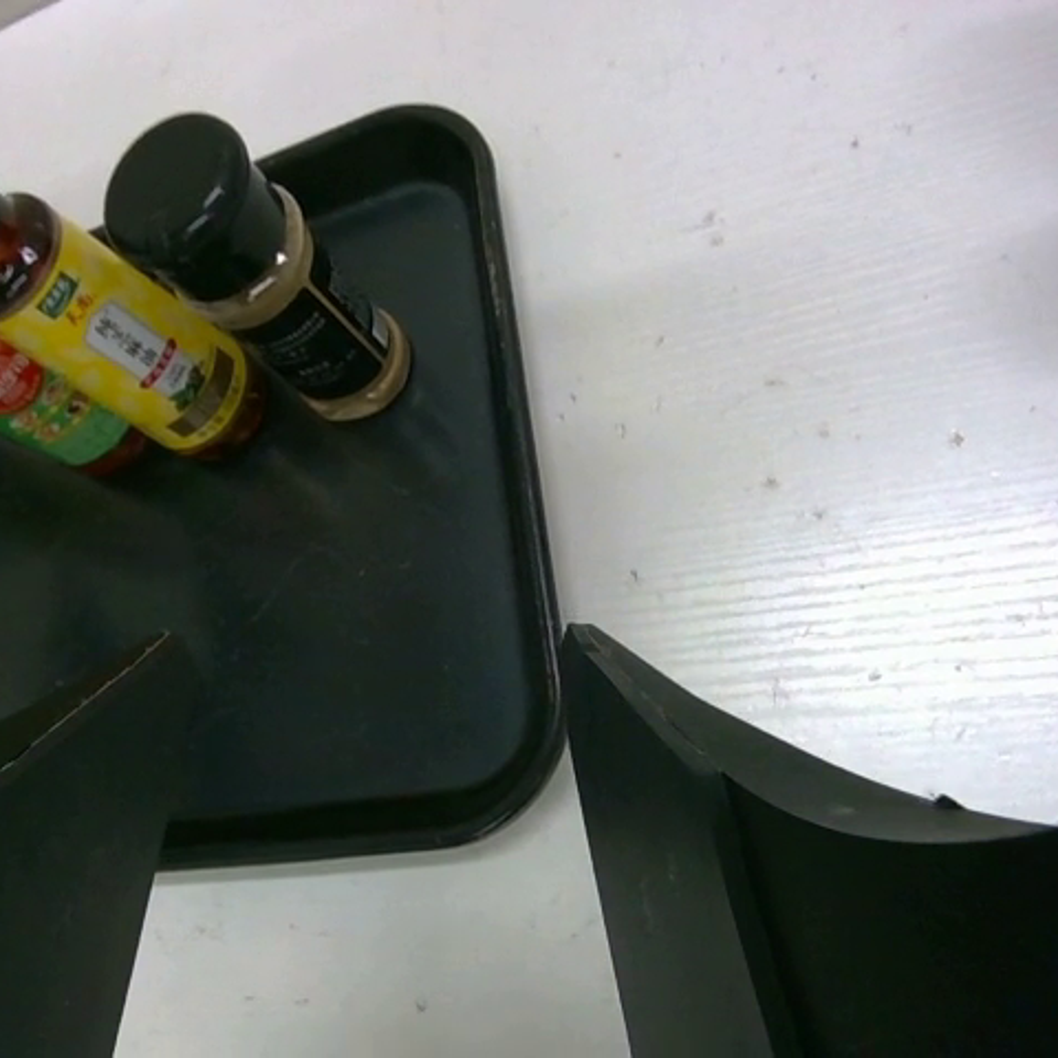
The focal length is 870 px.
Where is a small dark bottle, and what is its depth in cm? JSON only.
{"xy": [195, 214], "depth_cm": 20.1}
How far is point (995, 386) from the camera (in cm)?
21.9
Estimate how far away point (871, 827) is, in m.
0.064
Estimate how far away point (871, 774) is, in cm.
20.7
